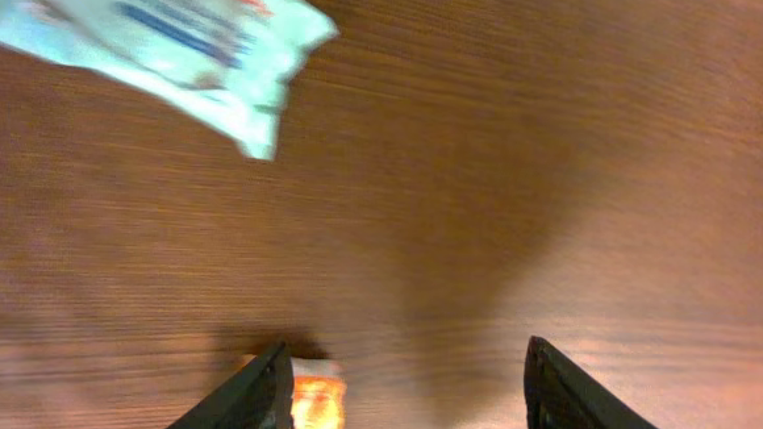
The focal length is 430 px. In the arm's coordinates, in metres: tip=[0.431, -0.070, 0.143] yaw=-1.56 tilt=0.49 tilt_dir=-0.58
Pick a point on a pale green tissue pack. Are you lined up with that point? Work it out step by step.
Pale green tissue pack: pixel (207, 38)
Going straight down, the gripper lands at: (333, 257)
Gap right in the image: about -0.057 m
Gap up in the image: about 0.103 m
Image right, in the arm's axes = (cos(yaw), sin(yaw)) = (cos(-1.56), sin(-1.56)) = (0.011, -1.000)
Image up, in the arm's axes = (-sin(yaw), cos(yaw)) = (1.000, 0.011)
Move = gap right * image right + gap up * image up = -0.057 * (0.011, -1.000) + 0.103 * (1.000, 0.011) = (0.102, 0.058) m
Target = tip + move = (0.431, -0.070) + (0.102, 0.058) = (0.533, -0.012) m
Distance to move = sqrt(0.102^2 + 0.058^2) = 0.117 m
Lined up (within 0.02 m)? 0.117 >= 0.02, so no
